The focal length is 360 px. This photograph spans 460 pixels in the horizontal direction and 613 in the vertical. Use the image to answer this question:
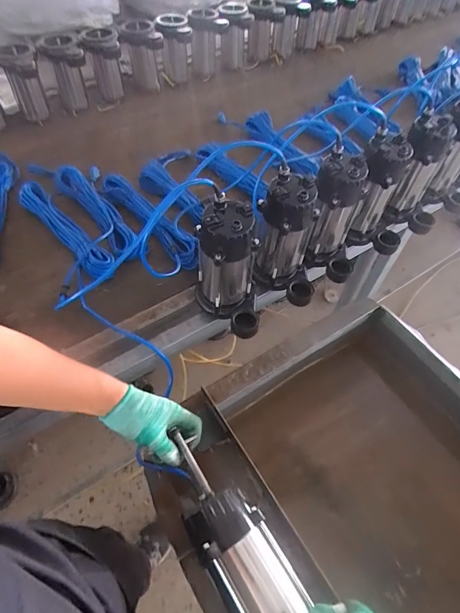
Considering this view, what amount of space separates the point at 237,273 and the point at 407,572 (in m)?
0.636

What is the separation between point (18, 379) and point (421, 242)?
222.5 cm

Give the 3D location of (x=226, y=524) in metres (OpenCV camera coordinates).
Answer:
(-0.005, 0.277, 0.460)

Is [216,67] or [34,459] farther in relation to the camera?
[216,67]

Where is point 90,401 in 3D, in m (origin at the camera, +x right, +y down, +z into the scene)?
(-0.182, 0.124, 0.475)

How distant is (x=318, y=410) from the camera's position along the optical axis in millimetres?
792

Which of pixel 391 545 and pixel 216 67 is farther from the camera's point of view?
pixel 216 67

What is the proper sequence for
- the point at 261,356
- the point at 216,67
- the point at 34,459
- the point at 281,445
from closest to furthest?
the point at 261,356, the point at 281,445, the point at 34,459, the point at 216,67

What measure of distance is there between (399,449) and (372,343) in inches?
8.81

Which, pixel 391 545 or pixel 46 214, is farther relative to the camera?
pixel 46 214

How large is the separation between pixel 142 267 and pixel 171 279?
8.6 cm

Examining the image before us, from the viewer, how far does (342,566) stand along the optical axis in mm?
704

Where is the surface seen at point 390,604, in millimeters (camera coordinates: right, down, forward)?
(292, 542, 662)

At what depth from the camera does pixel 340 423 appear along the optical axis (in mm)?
784

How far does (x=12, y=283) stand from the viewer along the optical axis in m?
0.804

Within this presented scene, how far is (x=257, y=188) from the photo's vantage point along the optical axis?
0.774 m

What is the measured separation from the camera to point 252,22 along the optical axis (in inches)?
51.37

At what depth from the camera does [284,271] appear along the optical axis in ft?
2.527

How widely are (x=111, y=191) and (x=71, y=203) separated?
0.429ft

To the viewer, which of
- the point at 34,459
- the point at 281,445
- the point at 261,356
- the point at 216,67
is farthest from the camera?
the point at 216,67

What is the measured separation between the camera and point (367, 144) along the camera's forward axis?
744 millimetres

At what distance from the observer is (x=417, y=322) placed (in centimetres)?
162.1

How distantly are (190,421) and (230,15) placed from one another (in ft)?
4.279
